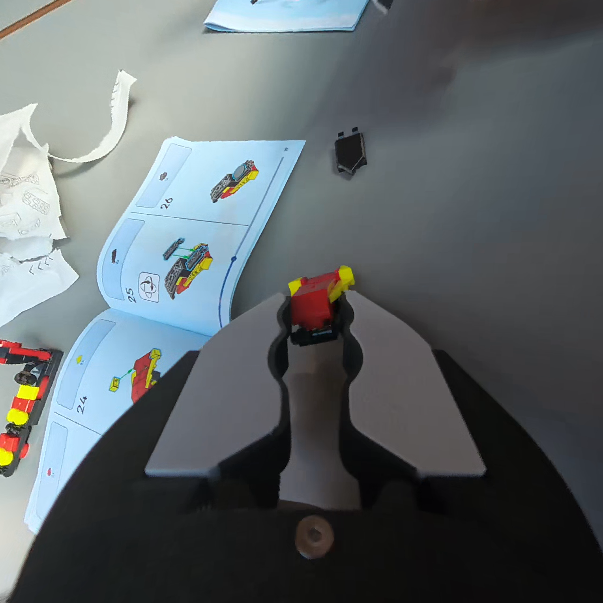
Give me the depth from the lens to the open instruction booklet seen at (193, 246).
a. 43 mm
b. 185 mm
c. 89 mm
b
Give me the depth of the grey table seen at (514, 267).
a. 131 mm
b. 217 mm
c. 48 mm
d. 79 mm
a
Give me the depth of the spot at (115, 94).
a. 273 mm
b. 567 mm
a
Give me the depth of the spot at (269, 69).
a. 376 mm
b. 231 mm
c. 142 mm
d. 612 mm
b
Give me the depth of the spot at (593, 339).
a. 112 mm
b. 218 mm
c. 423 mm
a
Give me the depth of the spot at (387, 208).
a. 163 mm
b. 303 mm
a
